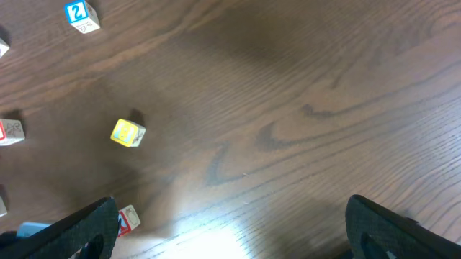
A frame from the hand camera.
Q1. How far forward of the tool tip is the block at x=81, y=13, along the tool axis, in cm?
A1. about 29 cm

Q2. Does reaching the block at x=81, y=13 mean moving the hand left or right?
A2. left

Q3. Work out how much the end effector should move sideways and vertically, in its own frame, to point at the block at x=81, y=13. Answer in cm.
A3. 21 cm left, 8 cm up

